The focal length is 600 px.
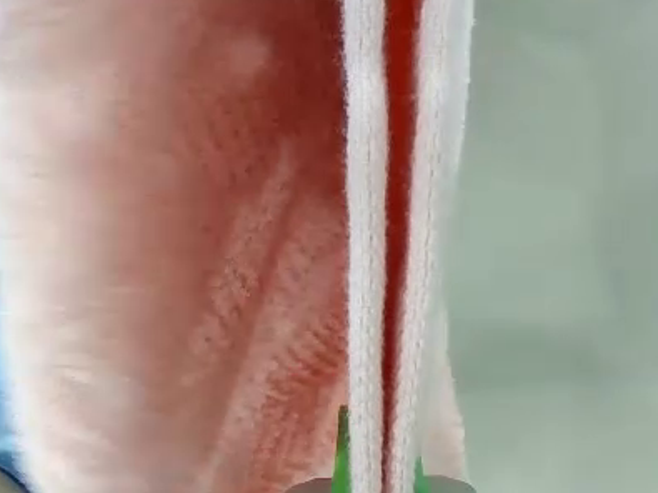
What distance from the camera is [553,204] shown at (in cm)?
47.5

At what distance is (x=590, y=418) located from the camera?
0.501 m

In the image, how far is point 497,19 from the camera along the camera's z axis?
0.458m

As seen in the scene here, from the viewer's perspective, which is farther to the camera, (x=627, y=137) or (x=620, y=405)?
(x=620, y=405)

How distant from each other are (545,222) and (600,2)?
7.54 inches

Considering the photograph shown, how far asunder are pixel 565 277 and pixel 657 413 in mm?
162

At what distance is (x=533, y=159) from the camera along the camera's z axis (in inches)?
18.62

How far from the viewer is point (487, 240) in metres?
0.497

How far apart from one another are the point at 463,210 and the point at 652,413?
0.848 feet

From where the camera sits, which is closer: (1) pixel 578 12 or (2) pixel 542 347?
(1) pixel 578 12

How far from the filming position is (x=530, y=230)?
19.11 inches

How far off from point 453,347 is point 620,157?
22.0 centimetres

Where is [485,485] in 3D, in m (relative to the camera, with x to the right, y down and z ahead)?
(0.150, 0.233, 0.542)

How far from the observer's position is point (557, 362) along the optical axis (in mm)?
500

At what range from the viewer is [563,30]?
1.457 feet

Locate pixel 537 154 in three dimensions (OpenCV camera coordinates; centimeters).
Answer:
(16.9, -7.7, 47.1)
